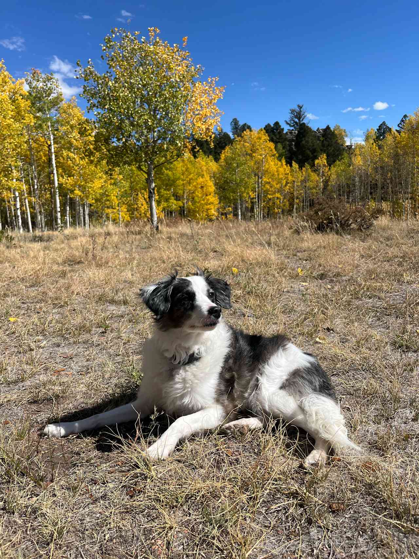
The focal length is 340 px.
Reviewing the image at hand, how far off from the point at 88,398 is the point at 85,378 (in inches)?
12.3

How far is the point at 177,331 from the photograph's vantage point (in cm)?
262

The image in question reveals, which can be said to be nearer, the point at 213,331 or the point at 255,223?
the point at 213,331

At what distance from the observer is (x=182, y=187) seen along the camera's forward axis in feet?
109

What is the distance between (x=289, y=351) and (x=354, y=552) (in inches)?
55.5

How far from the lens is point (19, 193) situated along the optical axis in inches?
1248

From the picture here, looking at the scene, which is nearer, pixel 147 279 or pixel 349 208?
pixel 147 279

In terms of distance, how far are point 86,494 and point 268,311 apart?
137 inches

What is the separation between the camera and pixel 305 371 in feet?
8.79

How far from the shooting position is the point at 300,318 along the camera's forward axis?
476 centimetres

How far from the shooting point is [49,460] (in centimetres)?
233

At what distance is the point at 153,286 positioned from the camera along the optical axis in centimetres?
279

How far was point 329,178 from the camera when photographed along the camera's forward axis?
50594 mm

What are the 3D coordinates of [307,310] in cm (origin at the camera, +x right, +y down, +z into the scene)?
(147, 46, 510)

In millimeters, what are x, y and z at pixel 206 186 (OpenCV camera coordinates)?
(-363, -9785, 35906)

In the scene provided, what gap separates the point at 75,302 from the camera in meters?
5.66

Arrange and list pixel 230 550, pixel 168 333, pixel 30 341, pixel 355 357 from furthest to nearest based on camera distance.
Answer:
1. pixel 30 341
2. pixel 355 357
3. pixel 168 333
4. pixel 230 550

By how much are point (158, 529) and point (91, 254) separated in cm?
772

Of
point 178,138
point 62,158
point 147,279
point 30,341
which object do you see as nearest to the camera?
point 30,341

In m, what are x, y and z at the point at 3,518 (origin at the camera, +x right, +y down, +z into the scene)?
(-1.11, 1.28, 1.82)

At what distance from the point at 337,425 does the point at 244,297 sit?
3.45 m

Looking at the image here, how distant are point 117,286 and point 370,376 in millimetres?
4467

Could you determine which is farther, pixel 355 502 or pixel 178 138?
pixel 178 138
